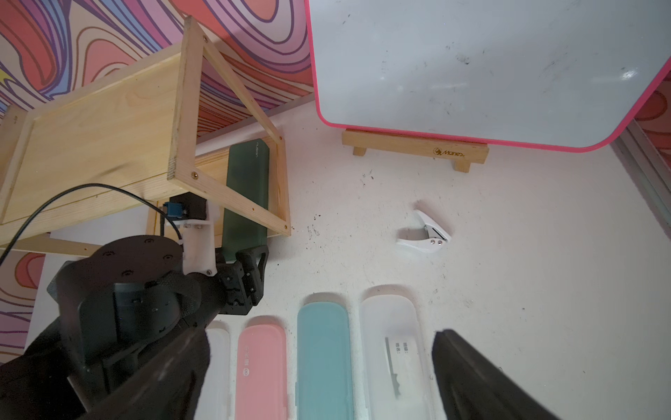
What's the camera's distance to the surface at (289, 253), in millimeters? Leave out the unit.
396
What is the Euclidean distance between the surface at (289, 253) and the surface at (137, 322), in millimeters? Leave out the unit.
238
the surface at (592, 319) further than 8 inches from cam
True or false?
true
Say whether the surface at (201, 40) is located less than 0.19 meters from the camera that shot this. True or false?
false
